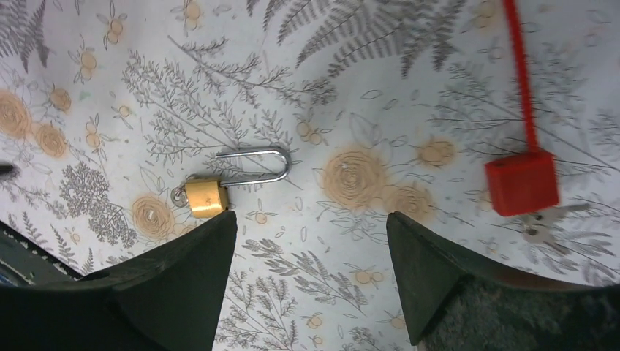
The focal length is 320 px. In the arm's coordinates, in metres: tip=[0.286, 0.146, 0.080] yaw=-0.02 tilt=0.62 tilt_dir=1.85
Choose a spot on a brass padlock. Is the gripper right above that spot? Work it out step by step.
Brass padlock: at (203, 194)
Spot straight below the gripper: (335, 175)
Error right in the picture ≈ -0.094 m
Error up in the picture ≈ -0.014 m
Picture right, in the arm's axes = (cos(yaw), sin(yaw)) = (cos(-0.02), sin(-0.02)) = (1.000, -0.020)
Picture up, in the arm's axes = (-sin(yaw), cos(yaw)) = (0.020, 1.000)
Move = error right × picture right + error up × picture up = -0.094 × (1.000, -0.020) + (-0.014) × (0.020, 1.000) = (-0.094, -0.012) m
Goal = tip + move = (0.286, 0.146) + (-0.094, -0.012) = (0.192, 0.134) m
Distance to move = √((-0.094)² + (-0.012)²) = 0.095 m
Lined up (within 0.02 m)? 0.095 ≥ 0.02, so no
